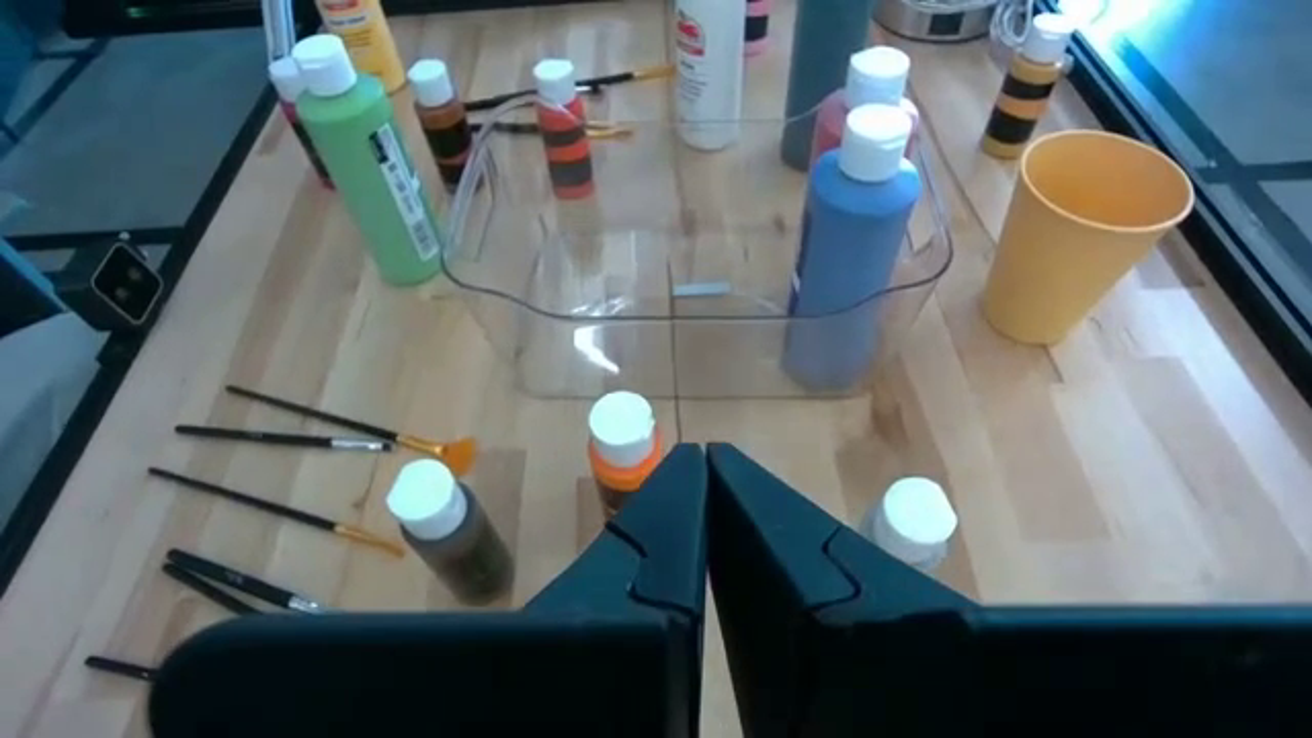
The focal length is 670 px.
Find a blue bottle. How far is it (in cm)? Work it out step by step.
Pixel: (864, 191)
Opposite edges: (802, 234), (894, 260)
Size in pixels = √((894 - 802)² + (260 - 234)²) = 96 px
True size ≈ 4.4 cm
Distance from the camera = focal length · true size / size in pixels = 670 · 4.4 / 96 = 30.7 cm
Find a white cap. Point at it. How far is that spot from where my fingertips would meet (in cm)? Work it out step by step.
Where the fingertips would meet: at (718, 476), depth ≈ 10.9 cm
White cap: at (425, 499), depth ≈ 26.2 cm
Forward = object depth - fingertip depth = 26.2 - 10.9 = 15.3 cm
Right of the fingertips ≈ -10.1 cm
Down from the fingertips ≈ 3.5 cm
Total distance = √(forward² + right² + down²) = √(15.3² + (-10.1)² + 3.5²) = 18.7 cm
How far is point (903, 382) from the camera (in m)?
0.40
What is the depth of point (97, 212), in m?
1.91
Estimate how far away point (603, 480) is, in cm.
29.3
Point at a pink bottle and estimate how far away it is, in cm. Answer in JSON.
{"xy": [882, 64], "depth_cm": 30.4}
